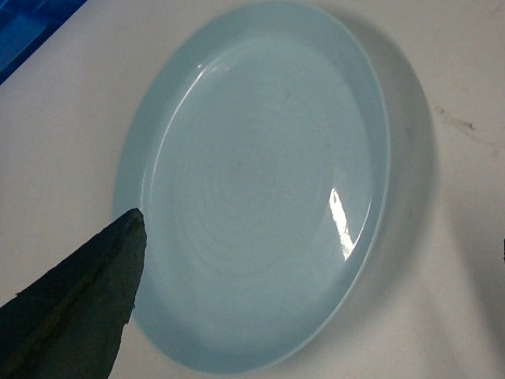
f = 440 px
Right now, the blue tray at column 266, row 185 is 0.123m from the gripper tips.
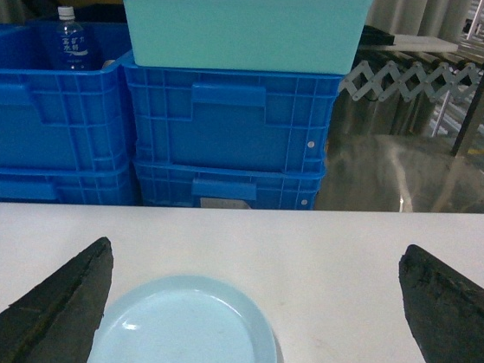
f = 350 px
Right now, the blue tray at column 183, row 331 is 0.293m from the gripper tips.
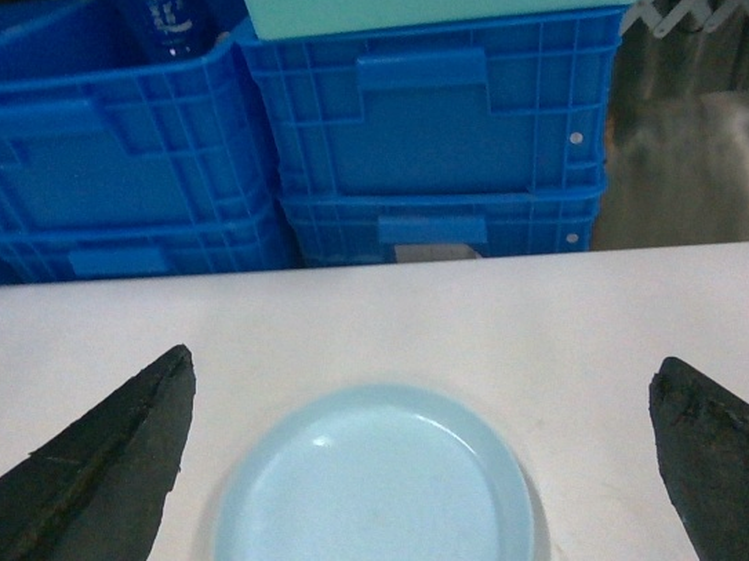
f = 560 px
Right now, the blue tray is 0.275m from the gripper tips.
